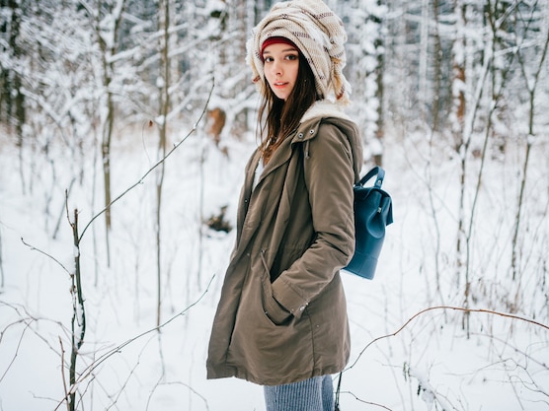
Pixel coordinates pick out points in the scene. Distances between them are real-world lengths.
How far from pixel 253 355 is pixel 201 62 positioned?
605cm

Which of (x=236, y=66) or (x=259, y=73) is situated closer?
(x=259, y=73)

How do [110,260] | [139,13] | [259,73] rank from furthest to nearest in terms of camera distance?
[139,13] → [110,260] → [259,73]

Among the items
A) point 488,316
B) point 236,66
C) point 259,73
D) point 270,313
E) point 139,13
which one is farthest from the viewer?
point 236,66

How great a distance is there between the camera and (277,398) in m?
1.13

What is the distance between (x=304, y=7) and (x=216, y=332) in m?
1.19

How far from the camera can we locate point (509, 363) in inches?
78.6

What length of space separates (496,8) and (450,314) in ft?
6.86

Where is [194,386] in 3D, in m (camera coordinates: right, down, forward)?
(-0.46, 1.05, 1.93)

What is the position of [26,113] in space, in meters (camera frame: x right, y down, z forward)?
(-4.23, -1.57, 5.80)

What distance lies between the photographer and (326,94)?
1211mm

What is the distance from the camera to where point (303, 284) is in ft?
3.22

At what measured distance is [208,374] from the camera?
1.15 metres

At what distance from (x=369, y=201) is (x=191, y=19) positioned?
8.83 metres

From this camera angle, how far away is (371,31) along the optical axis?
245 inches

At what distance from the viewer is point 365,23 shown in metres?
6.27

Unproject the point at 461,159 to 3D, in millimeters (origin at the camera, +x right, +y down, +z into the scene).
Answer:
(1347, -334, 2350)

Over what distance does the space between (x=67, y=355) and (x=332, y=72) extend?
2.44m

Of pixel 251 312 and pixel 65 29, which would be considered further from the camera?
pixel 65 29

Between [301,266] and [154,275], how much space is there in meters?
2.76

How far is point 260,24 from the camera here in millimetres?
1198

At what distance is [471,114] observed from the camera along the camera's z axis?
2.24m
